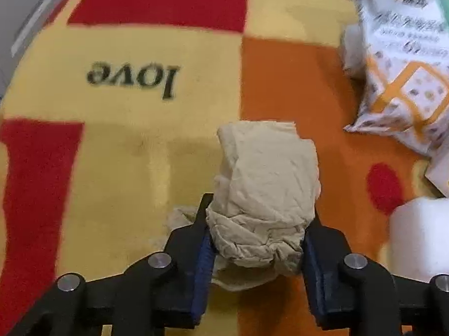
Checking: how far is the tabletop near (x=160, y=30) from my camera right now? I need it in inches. 7in.
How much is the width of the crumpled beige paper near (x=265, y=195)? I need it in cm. Somewhere near 3cm.
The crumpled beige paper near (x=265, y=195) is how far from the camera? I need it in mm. Approximately 94mm.
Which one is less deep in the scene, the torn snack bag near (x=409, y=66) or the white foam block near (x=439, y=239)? Closer: the white foam block
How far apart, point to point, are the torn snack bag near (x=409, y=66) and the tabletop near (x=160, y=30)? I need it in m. It's about 0.17m.
